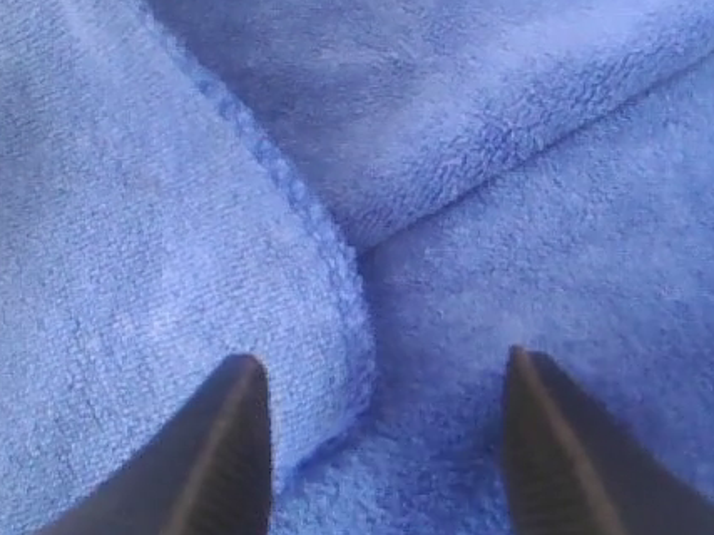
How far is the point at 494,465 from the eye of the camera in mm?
122

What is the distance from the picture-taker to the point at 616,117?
0.133m

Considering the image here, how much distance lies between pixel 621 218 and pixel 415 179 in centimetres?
3.3

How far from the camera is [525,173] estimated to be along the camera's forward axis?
13.5 centimetres

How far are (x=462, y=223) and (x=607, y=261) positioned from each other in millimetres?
24

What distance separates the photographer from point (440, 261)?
13.5cm

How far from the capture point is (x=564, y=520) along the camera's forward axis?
0.295ft

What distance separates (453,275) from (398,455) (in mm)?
29

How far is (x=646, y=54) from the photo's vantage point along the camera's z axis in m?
0.129

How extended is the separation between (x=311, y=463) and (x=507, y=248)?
1.78 inches

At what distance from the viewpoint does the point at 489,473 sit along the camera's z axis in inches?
4.80

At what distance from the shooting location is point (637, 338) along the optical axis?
120mm

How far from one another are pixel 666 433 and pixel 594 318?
19 millimetres

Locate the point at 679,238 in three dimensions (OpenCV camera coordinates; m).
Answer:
(0.048, -0.004, 0.123)

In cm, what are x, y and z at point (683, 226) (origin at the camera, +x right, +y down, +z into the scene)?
(4.9, -0.6, 12.3)

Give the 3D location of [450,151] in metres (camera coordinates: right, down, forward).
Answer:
(0.015, -0.019, 0.134)

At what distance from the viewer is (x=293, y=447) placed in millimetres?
127

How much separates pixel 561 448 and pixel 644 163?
0.188 ft
